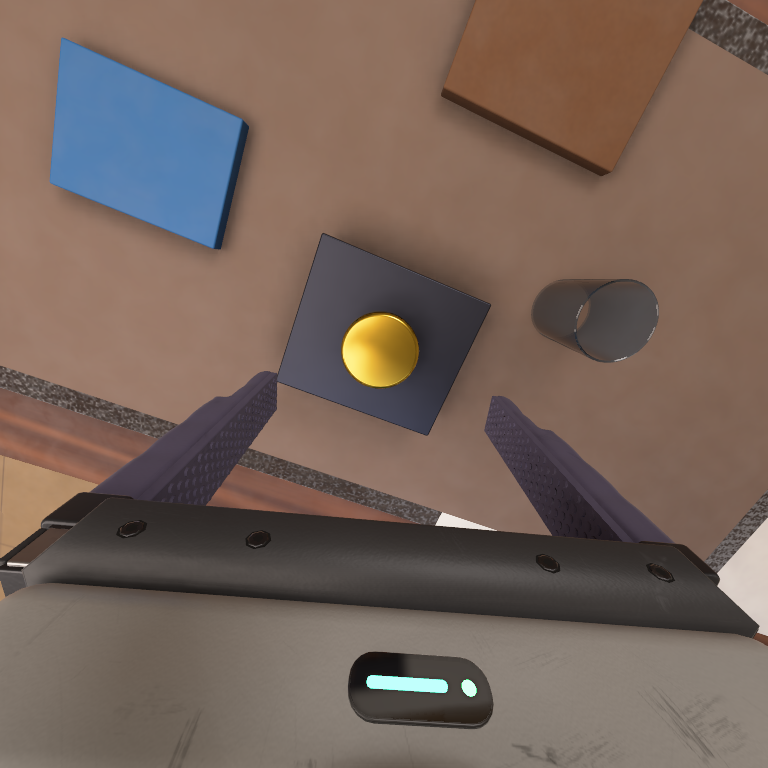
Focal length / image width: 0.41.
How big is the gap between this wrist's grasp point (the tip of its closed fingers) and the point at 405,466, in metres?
0.261

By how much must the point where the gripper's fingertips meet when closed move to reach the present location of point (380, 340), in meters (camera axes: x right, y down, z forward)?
(-0.003, -0.049, 0.090)

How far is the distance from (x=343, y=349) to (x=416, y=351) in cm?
6.4

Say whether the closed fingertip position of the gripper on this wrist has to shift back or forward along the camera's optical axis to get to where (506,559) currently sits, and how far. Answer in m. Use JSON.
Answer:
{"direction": "back", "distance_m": 0.138}

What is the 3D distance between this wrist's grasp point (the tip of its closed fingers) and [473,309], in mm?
166

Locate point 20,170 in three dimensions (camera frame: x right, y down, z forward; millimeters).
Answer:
(-359, -211, 338)

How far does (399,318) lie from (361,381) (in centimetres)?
6.6

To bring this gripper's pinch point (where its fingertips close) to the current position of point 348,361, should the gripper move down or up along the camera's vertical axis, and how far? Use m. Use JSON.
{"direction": "up", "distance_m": 0.031}

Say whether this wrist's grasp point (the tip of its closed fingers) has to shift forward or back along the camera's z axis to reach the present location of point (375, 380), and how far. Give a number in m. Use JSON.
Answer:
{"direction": "forward", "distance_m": 0.102}

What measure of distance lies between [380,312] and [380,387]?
0.221 ft

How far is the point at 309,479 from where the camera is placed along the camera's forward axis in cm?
45.5

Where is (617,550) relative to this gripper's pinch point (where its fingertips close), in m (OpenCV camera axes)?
(0.052, 0.026, -0.132)

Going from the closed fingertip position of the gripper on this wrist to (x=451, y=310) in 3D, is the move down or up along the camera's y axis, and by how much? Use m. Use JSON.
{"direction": "up", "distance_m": 0.081}

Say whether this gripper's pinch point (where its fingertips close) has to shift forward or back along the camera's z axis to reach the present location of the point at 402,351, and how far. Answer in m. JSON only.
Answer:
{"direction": "forward", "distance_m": 0.093}

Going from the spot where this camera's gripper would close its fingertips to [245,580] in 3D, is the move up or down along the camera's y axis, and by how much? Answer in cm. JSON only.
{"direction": "down", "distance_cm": 2.2}

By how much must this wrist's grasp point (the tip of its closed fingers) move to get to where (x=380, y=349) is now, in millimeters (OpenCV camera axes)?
(-3, -42, 93)

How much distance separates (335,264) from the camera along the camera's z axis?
31.1cm

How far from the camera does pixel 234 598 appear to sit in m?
0.055

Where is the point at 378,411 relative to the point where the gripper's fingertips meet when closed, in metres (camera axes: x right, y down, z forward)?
(-0.006, 0.018, 0.149)

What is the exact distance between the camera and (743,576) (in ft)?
1.701
